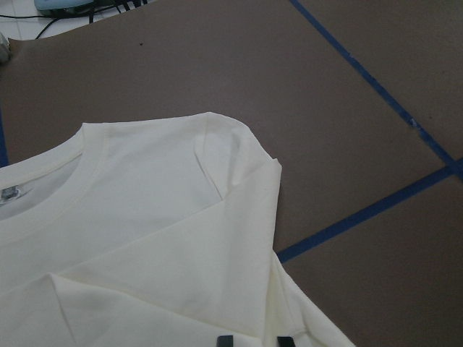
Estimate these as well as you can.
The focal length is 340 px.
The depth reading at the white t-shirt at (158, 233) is 0.301 metres.
